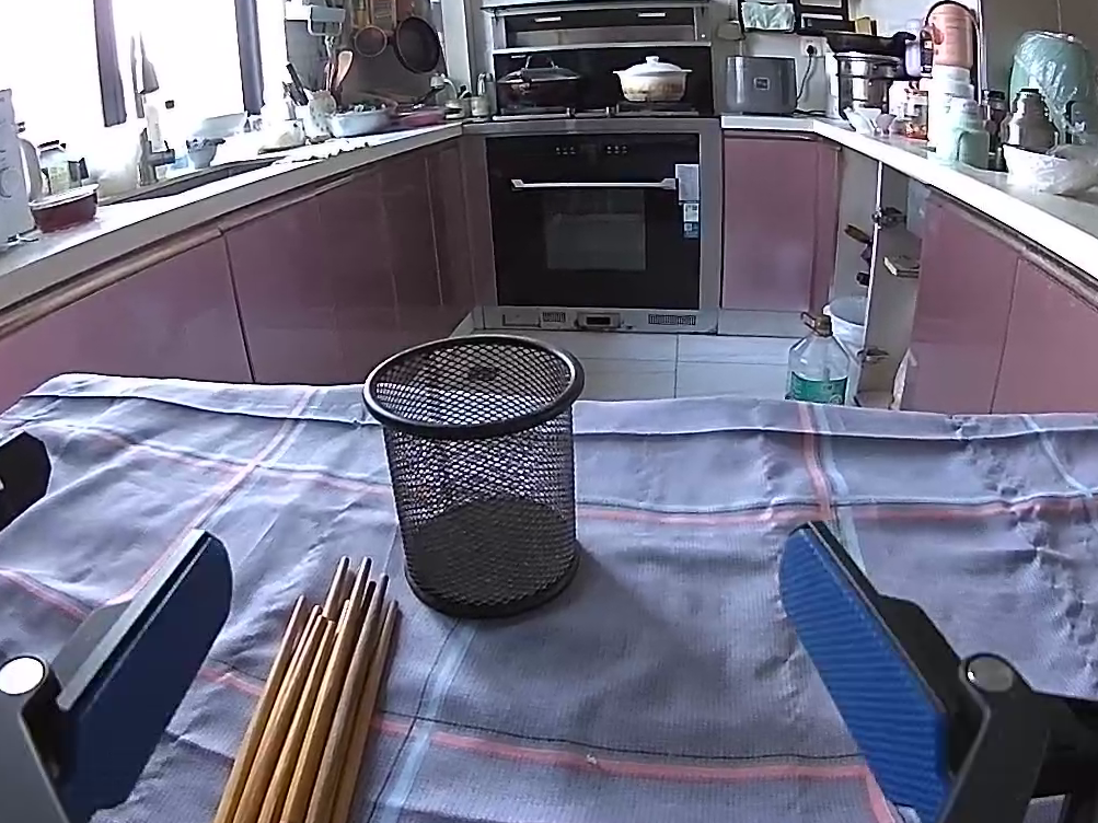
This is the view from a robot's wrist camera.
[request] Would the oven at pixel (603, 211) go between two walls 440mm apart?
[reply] No.
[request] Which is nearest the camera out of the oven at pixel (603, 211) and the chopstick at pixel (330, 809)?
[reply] The chopstick.
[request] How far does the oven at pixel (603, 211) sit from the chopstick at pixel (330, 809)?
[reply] 233.1cm.
